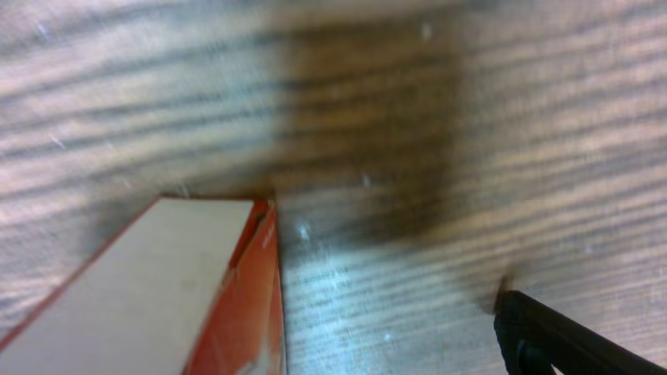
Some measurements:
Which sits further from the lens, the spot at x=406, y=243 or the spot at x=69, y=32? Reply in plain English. Of the spot at x=69, y=32 and the spot at x=406, y=243, the one sitting further away is the spot at x=406, y=243.
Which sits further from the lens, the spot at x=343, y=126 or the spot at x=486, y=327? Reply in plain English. Of the spot at x=486, y=327 and the spot at x=343, y=126, the one sitting further away is the spot at x=486, y=327.
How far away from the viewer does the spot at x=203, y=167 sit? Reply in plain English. The estimated depth of the spot at x=203, y=167 from the camera is 8.1 cm.
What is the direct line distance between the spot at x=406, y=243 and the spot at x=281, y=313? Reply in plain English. Straight-line distance, the spot at x=406, y=243 to the spot at x=281, y=313: 4.1 cm.
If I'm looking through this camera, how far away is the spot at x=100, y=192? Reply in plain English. Seen from the camera, the spot at x=100, y=192 lies at a depth of 8.3 cm.
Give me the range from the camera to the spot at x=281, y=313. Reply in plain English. The depth of the spot at x=281, y=313 is 9.8 cm.
